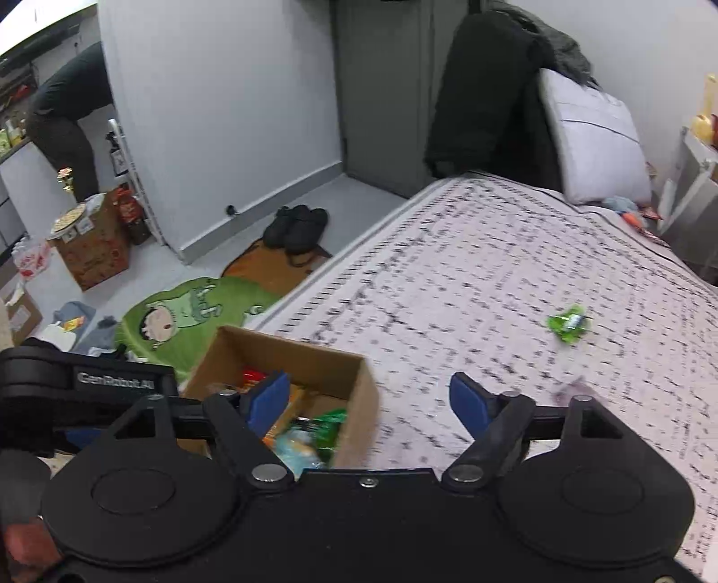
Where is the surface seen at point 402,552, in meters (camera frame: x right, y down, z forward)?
(0.005, 0.038, 0.038)

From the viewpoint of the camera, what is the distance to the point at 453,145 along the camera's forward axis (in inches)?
23.22

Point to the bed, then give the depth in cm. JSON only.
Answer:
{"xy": [470, 269], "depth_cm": 44.4}

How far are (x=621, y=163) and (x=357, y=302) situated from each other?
64.0 cm

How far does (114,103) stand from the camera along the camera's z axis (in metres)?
0.776

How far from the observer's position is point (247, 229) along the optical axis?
4.360 ft

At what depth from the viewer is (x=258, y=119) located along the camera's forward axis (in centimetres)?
114.5

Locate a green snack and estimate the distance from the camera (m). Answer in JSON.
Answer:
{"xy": [567, 324], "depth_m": 0.349}

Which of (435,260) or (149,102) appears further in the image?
(149,102)

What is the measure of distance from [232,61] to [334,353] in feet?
3.935

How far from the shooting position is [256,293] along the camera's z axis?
1.069 metres

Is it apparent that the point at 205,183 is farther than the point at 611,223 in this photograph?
Yes

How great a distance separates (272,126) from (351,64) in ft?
1.464

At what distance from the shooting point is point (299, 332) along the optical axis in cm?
39.5

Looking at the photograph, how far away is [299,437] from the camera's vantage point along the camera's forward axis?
26.4 centimetres

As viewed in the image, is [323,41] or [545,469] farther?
[323,41]

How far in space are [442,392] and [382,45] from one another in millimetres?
1304

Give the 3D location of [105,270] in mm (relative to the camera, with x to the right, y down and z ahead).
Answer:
(-1141, -109, 1116)

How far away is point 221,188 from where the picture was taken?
3.879 feet
